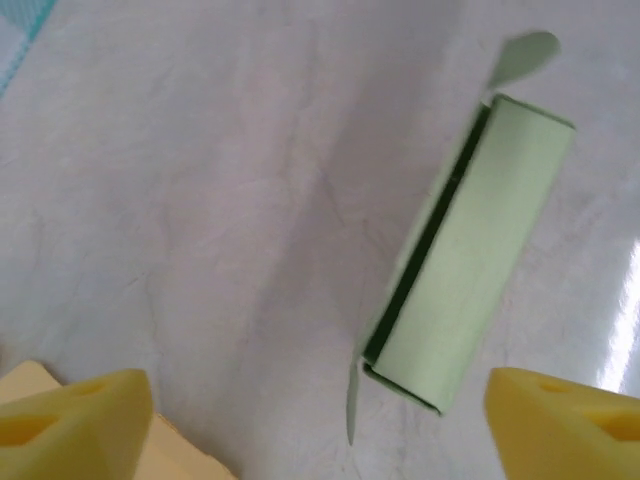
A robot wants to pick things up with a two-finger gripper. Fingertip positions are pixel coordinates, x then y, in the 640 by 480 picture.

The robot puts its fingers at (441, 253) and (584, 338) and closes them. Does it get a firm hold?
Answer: No

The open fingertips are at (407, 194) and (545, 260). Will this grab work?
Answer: Yes

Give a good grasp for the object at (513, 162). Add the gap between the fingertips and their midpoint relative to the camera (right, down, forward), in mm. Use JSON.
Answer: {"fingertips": [[399, 225], [527, 282]], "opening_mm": 68, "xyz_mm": [75, 6, 201]}

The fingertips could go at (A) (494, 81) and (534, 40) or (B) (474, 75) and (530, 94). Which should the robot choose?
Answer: B

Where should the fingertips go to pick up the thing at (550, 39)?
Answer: [[487, 40], [538, 85]]

